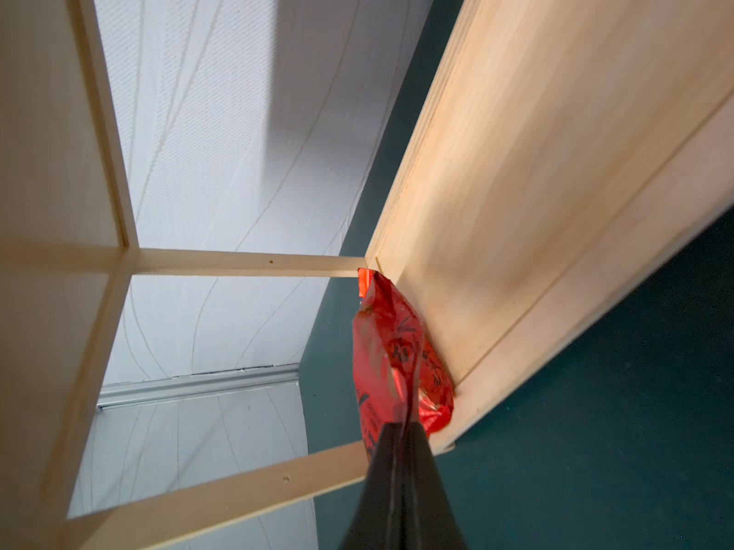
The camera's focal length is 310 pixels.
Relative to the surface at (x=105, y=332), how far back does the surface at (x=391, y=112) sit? 13.9 cm.
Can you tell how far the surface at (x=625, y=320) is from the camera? 12.7 cm.
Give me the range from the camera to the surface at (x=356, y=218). 42.0 cm.
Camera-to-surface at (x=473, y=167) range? 18.5 cm.
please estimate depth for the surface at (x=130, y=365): 59.8 cm.
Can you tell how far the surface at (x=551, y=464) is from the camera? 15.6 cm.
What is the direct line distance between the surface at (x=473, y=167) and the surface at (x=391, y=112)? 18.6 cm.
